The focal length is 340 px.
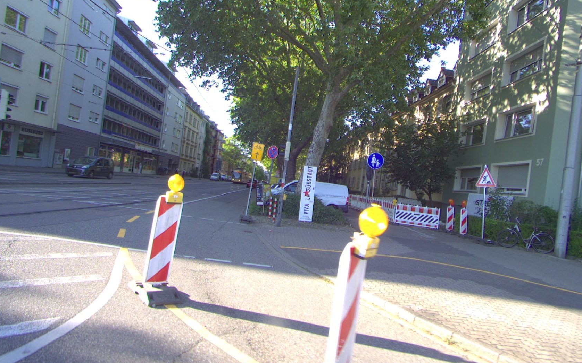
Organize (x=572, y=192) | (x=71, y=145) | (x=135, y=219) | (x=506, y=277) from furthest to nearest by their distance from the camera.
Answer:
(x=71, y=145) > (x=572, y=192) > (x=135, y=219) > (x=506, y=277)

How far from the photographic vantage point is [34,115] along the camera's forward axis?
29326mm

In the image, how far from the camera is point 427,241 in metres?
12.6

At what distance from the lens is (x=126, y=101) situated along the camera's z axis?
148 ft

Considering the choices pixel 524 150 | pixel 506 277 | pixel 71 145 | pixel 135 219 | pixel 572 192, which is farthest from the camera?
pixel 71 145

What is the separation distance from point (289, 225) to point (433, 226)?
7832mm

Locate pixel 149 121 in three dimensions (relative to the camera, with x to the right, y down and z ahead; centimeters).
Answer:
(-2340, -962, 5769)

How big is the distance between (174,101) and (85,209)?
2229 inches

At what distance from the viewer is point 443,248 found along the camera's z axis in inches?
437

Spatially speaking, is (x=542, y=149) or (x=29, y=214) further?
(x=542, y=149)

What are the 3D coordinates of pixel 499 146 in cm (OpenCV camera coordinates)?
(1156, -184, 1855)

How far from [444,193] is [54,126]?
3332 centimetres

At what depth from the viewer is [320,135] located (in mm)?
16896

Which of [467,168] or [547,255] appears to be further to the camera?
[467,168]

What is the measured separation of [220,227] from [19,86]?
2710cm

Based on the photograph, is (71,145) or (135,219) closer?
(135,219)

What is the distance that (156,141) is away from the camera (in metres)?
57.9

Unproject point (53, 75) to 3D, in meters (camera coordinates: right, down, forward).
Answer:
(-20.57, -8.87, 30.68)

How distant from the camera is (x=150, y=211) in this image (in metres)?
12.2

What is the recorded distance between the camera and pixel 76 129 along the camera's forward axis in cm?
3476

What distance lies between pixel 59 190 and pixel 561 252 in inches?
791

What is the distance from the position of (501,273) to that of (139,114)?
54.7m

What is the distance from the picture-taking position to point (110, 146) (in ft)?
137
